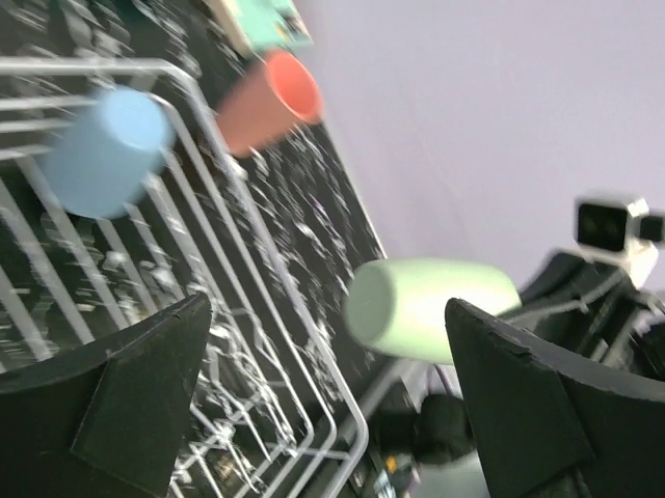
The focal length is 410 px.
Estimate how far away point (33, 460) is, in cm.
6.2
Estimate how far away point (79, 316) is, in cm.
34.4
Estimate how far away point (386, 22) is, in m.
0.706
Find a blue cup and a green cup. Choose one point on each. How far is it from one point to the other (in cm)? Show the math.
Blue cup: pixel (98, 165), depth ≈ 29.4 cm
Green cup: pixel (398, 298), depth ≈ 23.6 cm
Offset in the image plane ≈ 22.9 cm
Depth offset = 29.4 − 23.6 = 5.8 cm
Total distance = √(offset in the image plane² + depth offset²) = √(22.9² + 5.8²) = 23.6 cm
